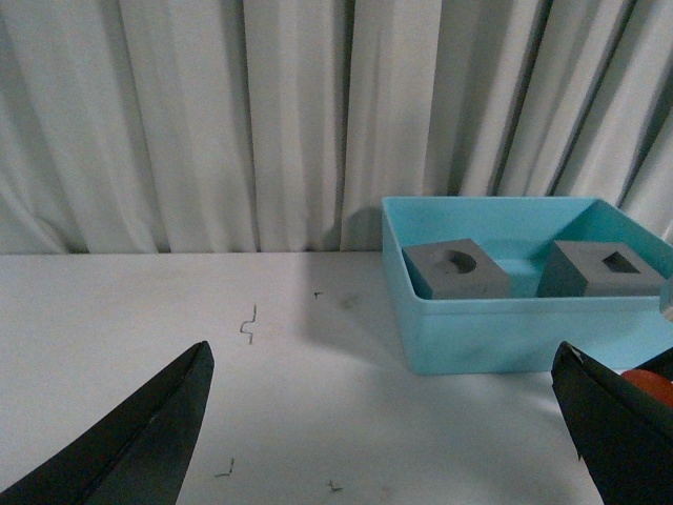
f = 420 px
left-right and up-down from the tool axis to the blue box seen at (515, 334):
16.1 centimeters to the right, 19.1 centimeters down
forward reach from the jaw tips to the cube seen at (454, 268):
32.7 centimeters
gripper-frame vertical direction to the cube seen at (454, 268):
down
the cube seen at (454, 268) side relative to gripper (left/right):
right
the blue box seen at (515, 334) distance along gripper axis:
23.0 centimeters
